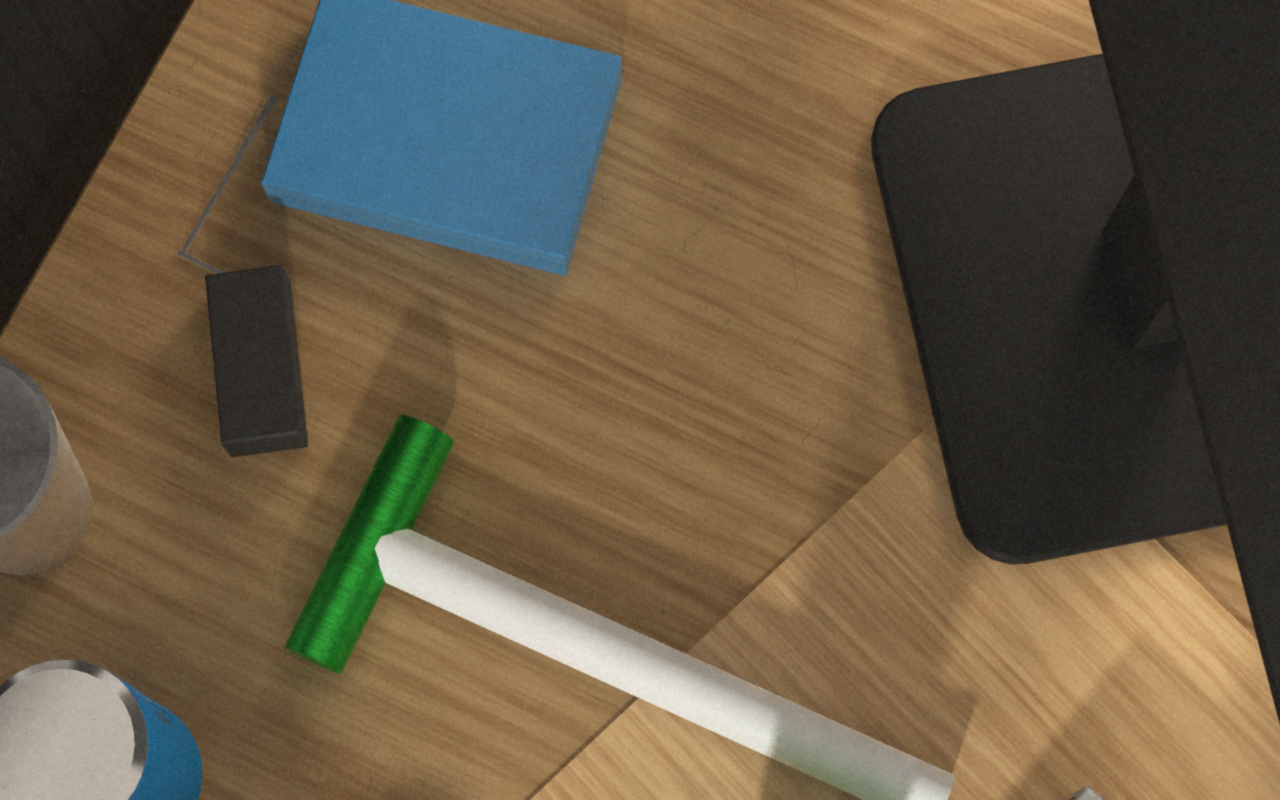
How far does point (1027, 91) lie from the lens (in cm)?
106.7

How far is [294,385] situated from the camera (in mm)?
1019

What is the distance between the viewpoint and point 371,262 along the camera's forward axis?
3.478ft

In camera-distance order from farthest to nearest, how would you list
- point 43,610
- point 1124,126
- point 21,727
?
point 43,610 → point 1124,126 → point 21,727

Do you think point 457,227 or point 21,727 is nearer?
point 21,727

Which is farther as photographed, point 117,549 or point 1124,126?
point 117,549

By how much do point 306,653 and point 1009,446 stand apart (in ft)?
1.024

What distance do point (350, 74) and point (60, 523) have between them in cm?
23.7

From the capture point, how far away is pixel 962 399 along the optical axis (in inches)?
40.60

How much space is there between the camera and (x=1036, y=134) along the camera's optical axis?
106.2 cm

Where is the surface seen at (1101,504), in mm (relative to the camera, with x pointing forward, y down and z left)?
(1019, 45, -198)

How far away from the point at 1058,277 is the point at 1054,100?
8.3 cm

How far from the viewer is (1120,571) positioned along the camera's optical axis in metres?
1.022

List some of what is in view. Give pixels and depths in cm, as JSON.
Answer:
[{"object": "hammer", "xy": [568, 632], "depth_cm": 99.1}, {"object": "block", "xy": [256, 361], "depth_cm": 102.1}]

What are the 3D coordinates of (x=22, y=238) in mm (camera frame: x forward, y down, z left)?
(1094, -74, 284)

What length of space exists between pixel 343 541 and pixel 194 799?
12.3 centimetres

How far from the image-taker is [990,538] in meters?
1.016

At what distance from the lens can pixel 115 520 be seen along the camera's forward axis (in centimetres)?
103.1
